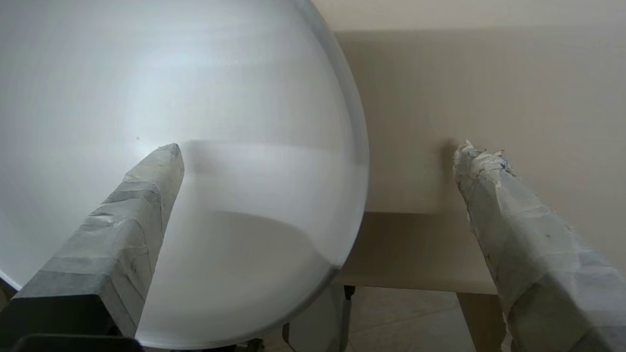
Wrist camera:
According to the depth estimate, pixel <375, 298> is one hundred thirty-four centimetres from the camera.
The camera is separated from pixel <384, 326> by one hundred forty-two centimetres.
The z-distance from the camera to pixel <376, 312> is one hundred thirty-eight centimetres.
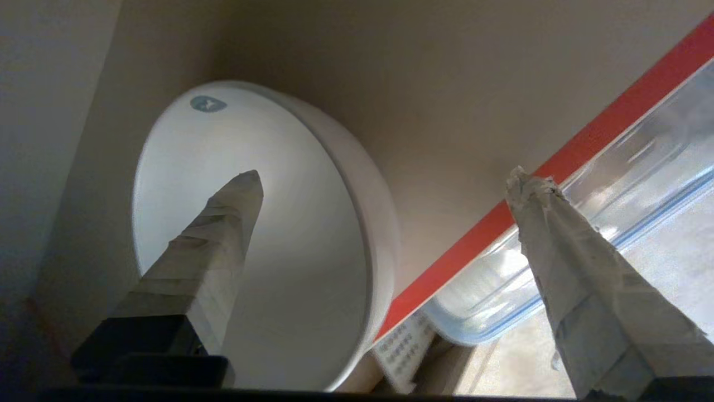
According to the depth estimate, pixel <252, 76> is twenty centimetres from the camera.
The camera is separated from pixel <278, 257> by nineteen centimetres.
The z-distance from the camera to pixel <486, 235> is fifteen centimetres.
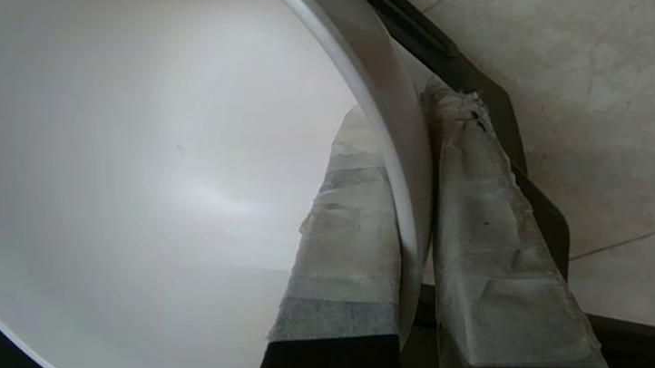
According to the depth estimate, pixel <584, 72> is fifty-seven centimetres from the camera.
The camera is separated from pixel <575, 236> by sixty-five centimetres.
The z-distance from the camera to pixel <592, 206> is sixty-three centimetres.
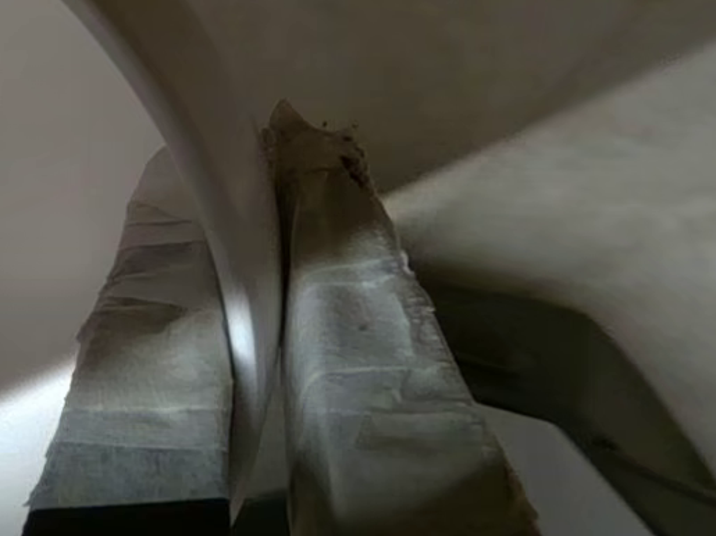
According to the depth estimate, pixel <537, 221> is sixty-eight centimetres from the camera.
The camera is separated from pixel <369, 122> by sixty-six centimetres.
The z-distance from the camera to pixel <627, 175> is sixty-six centimetres.
